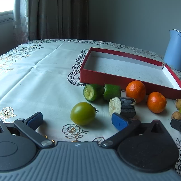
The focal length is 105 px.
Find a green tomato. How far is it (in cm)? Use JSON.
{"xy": [83, 113], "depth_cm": 13.5}
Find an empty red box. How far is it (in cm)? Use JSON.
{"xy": [108, 79], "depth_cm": 20.7}
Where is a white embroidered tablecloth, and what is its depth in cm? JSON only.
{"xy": [24, 77], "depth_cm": 24.8}
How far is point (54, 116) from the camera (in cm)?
15.7
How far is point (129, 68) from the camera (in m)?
0.30
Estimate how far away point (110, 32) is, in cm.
109.5
